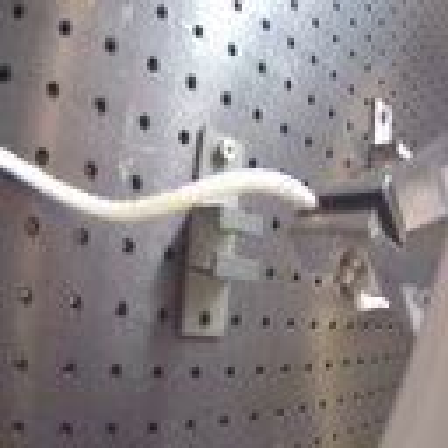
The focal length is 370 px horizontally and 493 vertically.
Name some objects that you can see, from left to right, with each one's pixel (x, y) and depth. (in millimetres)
gray metal bracket: [211, 260], 182 mm
gray metal bracket: [383, 148], 303 mm

